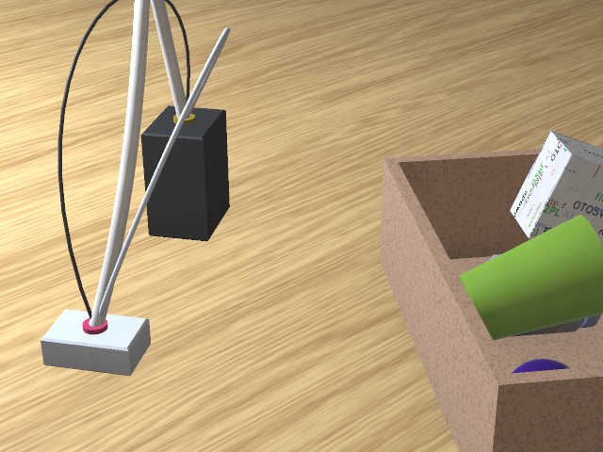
I need to know which is nearer the camera, pixel (154, 277) or the cup at (540, 282). Answer: The cup at (540, 282).
So which is further, pixel (170, 199) or pixel (362, 445)? Answer: Pixel (170, 199).
Distance of pixel (532, 278) from the lens? Answer: 838 mm.
Need depth of pixel (516, 266) from the camera. Answer: 846 mm.
How far from the camera would you say pixel (507, 169) is? Answer: 1107 mm.
